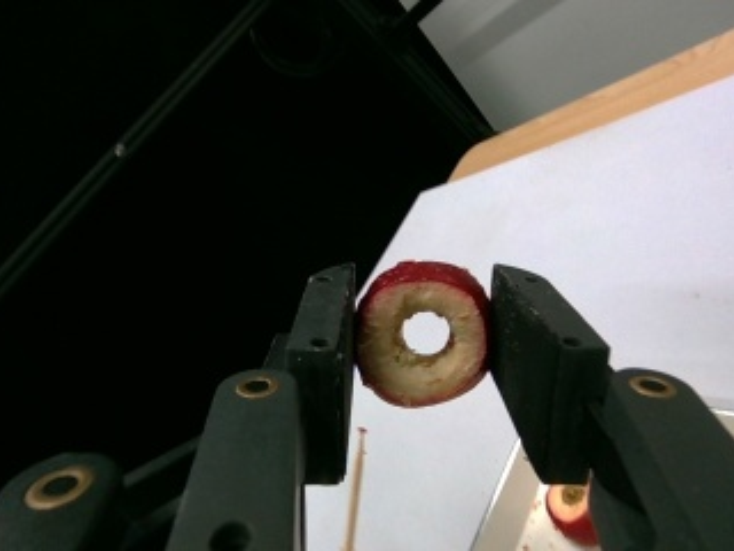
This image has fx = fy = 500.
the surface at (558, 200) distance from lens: 380 millimetres
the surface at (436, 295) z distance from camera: 92 millimetres
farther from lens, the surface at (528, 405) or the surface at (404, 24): The surface at (404, 24)
